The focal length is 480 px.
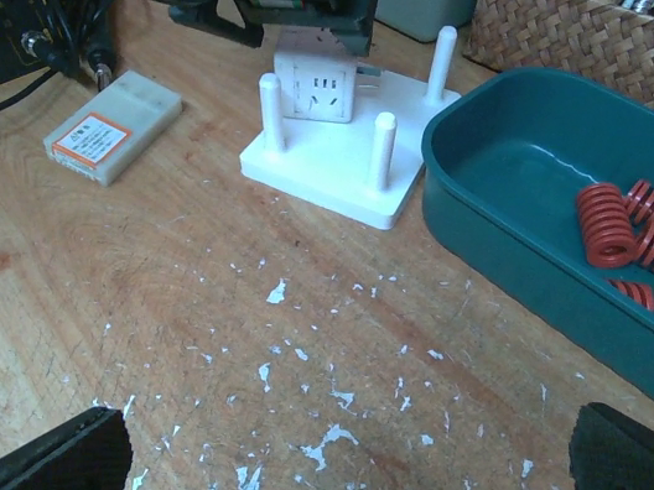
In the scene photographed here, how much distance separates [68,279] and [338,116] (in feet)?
0.714

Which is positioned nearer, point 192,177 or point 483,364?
point 483,364

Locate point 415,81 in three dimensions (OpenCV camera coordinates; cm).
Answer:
(7.6, -14.1, 41.5)

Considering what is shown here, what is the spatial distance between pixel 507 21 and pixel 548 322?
0.905ft

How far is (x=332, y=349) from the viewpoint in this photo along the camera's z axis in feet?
0.895

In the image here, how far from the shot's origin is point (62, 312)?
0.930 feet

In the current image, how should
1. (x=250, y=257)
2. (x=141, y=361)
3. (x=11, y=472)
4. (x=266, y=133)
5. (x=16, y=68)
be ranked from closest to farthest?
(x=11, y=472) → (x=141, y=361) → (x=250, y=257) → (x=266, y=133) → (x=16, y=68)

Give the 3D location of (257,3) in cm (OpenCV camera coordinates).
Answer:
(-3.7, -12.9, 26.2)

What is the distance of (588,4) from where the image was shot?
0.368 meters

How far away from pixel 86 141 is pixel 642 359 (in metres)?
0.371

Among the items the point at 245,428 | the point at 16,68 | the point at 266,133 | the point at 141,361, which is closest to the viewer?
the point at 245,428

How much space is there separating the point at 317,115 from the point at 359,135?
0.036 meters

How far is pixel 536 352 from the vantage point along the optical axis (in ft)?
0.901

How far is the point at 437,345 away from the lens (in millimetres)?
276

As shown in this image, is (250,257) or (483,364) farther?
(250,257)

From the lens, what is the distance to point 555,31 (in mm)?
394

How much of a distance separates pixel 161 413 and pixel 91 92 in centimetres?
29.6

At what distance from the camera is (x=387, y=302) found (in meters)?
0.294

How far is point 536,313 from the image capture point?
0.930ft

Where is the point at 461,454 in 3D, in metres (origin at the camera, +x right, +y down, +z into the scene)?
(0.068, 0.107, 0.238)

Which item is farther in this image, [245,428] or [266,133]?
[266,133]

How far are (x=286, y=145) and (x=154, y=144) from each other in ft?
0.347

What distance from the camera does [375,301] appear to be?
29.4 cm
